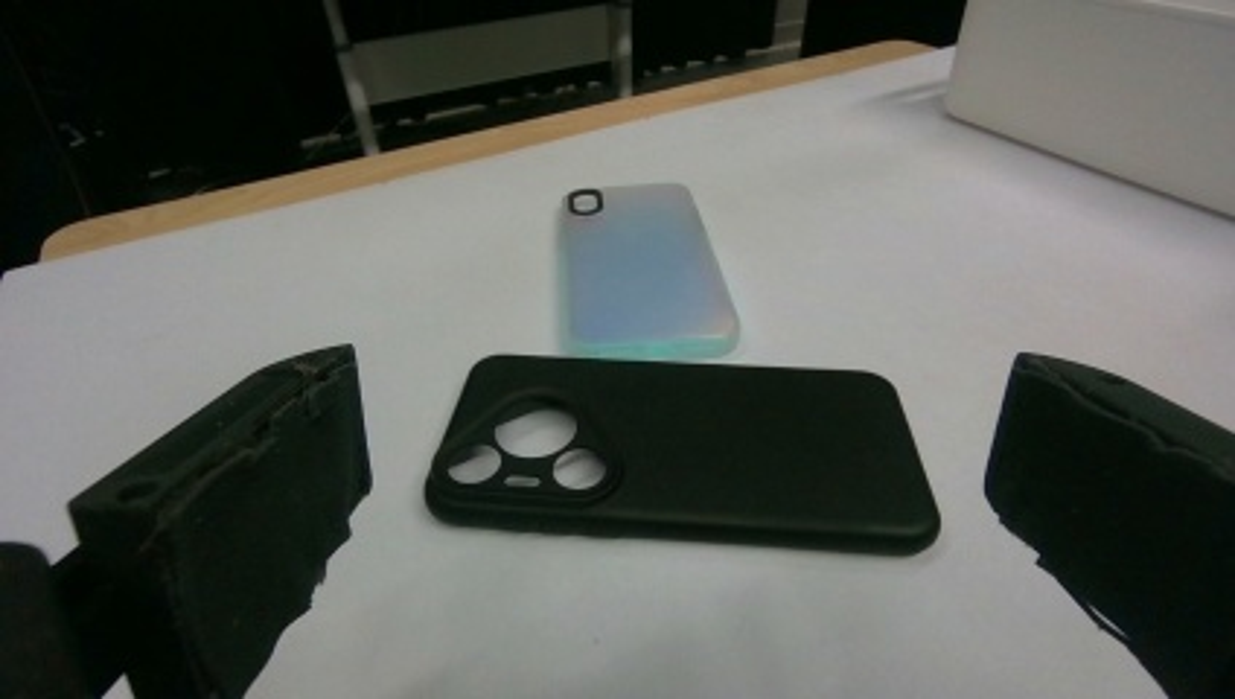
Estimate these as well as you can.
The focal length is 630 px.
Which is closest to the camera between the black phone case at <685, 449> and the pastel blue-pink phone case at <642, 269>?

The black phone case

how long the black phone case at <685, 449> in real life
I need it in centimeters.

About 16.1 centimeters

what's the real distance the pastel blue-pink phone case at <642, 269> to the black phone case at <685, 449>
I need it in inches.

About 4.6 inches

